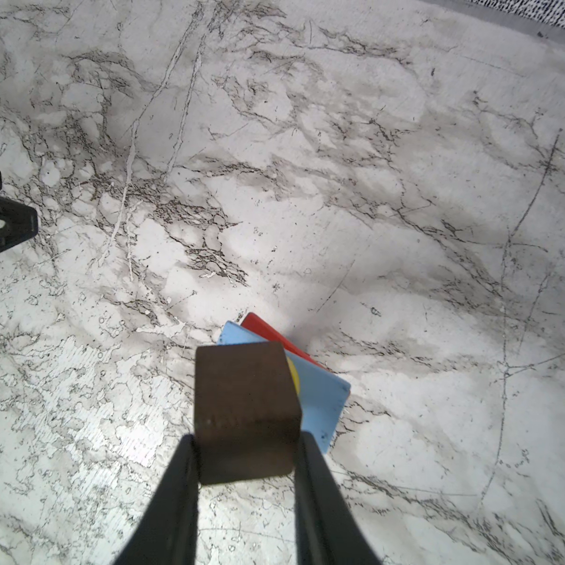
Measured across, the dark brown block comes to 2.9 cm.
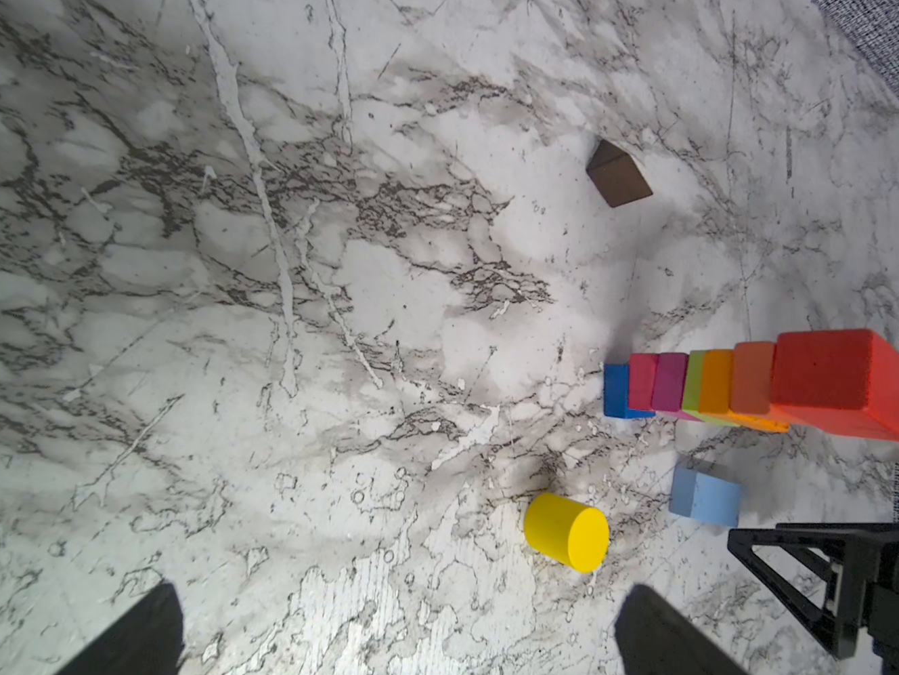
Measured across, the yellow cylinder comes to 2.8 cm.
